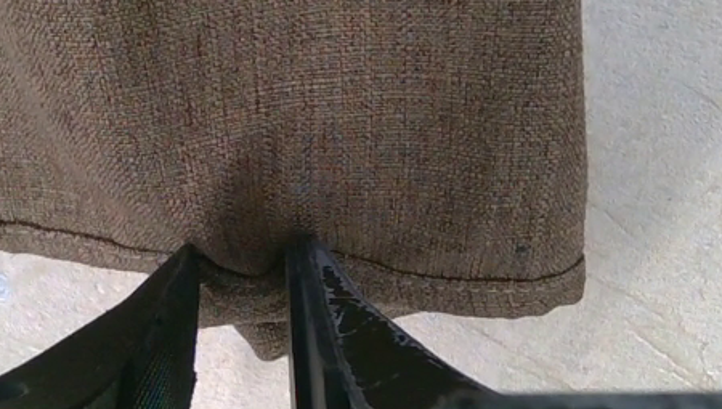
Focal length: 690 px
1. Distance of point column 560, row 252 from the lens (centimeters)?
~14.0 cm
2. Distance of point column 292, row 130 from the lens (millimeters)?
~122 mm
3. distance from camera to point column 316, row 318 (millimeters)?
~103 mm
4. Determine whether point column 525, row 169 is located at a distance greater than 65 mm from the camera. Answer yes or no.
yes
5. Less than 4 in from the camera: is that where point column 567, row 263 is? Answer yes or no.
no
